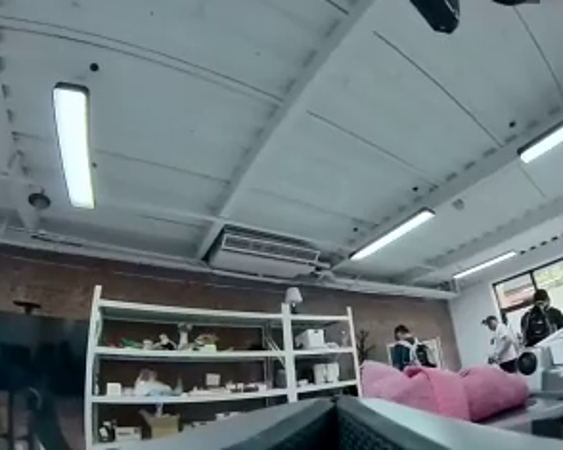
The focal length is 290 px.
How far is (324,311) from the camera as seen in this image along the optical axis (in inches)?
172.19

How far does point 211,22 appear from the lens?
62.97 inches

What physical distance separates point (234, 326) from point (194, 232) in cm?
130.1

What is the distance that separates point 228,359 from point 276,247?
1.48 m

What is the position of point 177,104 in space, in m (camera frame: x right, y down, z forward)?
(-0.780, -0.894, 2.106)

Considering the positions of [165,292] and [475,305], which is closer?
[165,292]

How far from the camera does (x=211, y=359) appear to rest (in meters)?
3.06

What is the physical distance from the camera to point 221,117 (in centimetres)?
224.3

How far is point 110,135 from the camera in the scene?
2.28 metres

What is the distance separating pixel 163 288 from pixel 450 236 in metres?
4.23

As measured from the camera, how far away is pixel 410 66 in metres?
1.79

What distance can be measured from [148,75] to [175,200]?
1452 mm

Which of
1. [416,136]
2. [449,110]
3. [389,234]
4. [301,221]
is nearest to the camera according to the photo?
[449,110]

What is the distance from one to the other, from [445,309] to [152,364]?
18.673 feet

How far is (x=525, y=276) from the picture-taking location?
4.27m

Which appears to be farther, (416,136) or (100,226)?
(100,226)

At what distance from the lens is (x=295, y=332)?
3.74m

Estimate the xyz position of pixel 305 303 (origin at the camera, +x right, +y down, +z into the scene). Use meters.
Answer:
(0.349, 1.204, 4.309)

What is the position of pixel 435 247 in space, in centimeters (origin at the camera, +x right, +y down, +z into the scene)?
(256.2, 33.7, 436.7)

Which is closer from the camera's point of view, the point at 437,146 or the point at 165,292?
the point at 437,146

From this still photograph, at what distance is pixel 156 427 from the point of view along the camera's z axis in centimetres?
227.0

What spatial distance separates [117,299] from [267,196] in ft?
7.14

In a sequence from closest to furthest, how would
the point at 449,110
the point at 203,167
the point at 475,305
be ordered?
the point at 449,110, the point at 203,167, the point at 475,305
